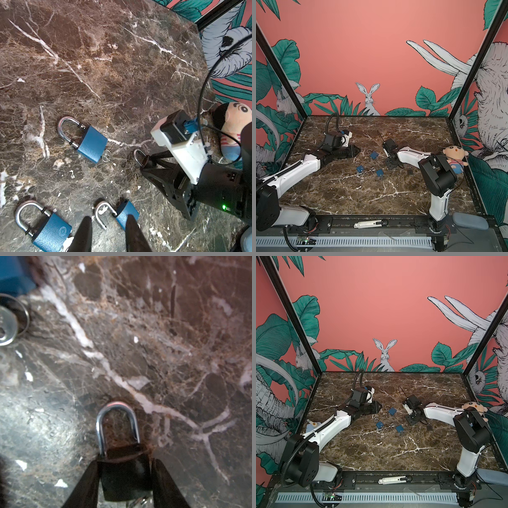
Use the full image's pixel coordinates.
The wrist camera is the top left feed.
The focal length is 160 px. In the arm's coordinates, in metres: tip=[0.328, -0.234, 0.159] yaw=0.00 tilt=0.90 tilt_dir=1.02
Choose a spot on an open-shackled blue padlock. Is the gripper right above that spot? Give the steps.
Open-shackled blue padlock: at (123, 207)
Where the gripper would land: (45, 199)
Error right in the picture ≈ 0.123 m
Error up in the picture ≈ -0.019 m
Picture right, in the arm's axes = (cos(yaw), sin(yaw)) = (cos(0.00), sin(0.00)) = (1.000, 0.000)
Picture up, in the arm's axes = (-sin(yaw), cos(yaw)) = (0.000, 1.000)
Move = error right × picture right + error up × picture up = 0.123 × (1.000, 0.000) + (-0.019) × (0.000, 1.000) = (0.123, -0.019) m
Target = tip + move = (0.328, -0.234) + (0.123, -0.019) = (0.451, -0.253) m
Distance to move = √(0.123² + (-0.019)²) = 0.124 m
Lined up (within 0.02 m)? 0.124 ≥ 0.02, so no
